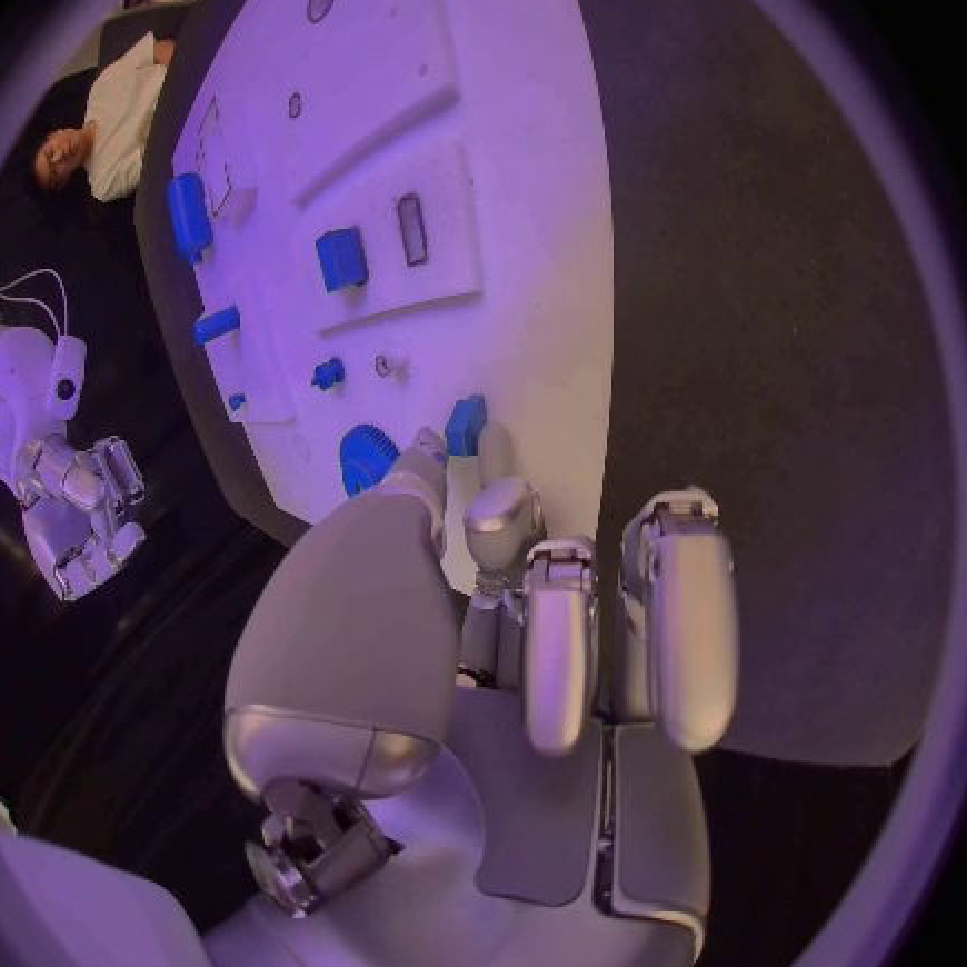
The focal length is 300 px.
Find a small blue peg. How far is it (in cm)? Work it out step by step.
Location: (465, 427)
Endpoints: (465, 399), (465, 456)
Apparent size = 456 - 399 = 57 px
True size ≈ 2.4 cm
Depth = focal length * true size / apparent size = 300 * 2.4 / 57 = 12.6 cm
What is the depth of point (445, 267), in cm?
11.3
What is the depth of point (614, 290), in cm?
9.1
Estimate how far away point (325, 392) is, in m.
0.204
